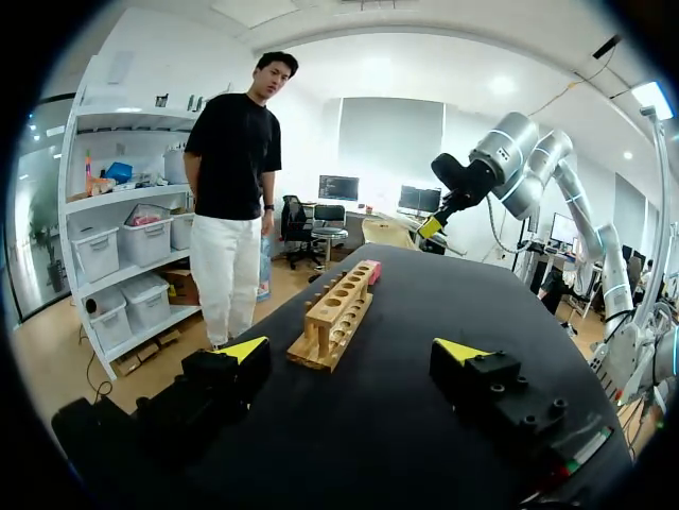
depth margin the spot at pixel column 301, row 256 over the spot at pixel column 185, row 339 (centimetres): 177
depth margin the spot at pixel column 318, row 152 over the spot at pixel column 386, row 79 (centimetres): 114
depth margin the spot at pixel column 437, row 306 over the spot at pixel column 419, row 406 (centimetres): 27
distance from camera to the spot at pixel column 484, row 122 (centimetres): 203
